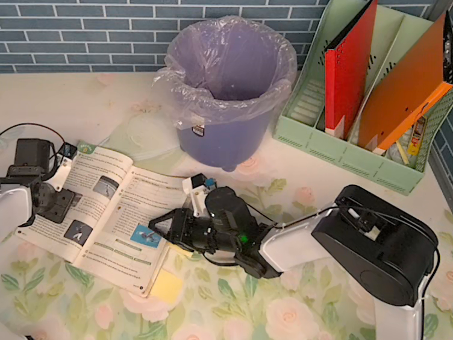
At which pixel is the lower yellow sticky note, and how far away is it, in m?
(167, 287), 0.865 m
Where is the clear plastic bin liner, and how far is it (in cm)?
(220, 69), 102.5 cm
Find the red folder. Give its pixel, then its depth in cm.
(347, 58), 88.4 cm
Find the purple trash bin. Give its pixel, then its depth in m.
(226, 76), 1.045 m
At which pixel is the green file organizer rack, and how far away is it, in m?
(390, 35), 1.028 m
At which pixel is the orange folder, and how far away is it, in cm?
(424, 73), 80.1 cm
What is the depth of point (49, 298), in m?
0.85
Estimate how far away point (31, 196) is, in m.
0.68
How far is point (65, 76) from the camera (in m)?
1.24
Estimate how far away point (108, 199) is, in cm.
96.1
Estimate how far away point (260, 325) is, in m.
0.82
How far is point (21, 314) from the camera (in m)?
0.83
